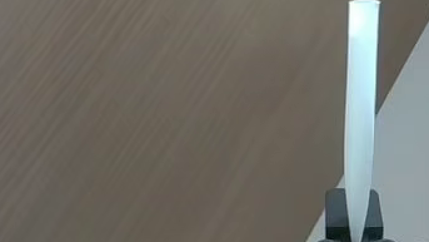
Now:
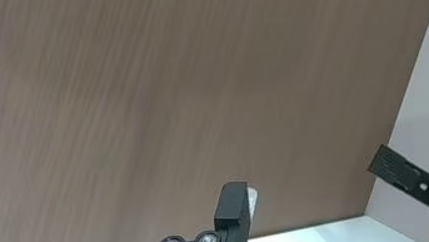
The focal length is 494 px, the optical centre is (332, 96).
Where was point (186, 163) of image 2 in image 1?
out of view
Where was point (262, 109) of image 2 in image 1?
out of view
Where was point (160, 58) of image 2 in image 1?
[31, 216]
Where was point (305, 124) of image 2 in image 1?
out of view
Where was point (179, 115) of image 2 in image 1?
out of view
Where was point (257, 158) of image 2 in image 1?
out of view
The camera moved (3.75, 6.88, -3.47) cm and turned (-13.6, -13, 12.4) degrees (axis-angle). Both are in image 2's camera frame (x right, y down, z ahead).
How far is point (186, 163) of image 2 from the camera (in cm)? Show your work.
Same point in image 1: out of view, so can't triangulate
Depth by eye ≈ 52.4 cm
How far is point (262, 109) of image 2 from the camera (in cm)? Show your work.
Same point in image 1: out of view, so can't triangulate
Depth by eye ≈ 59.2 cm
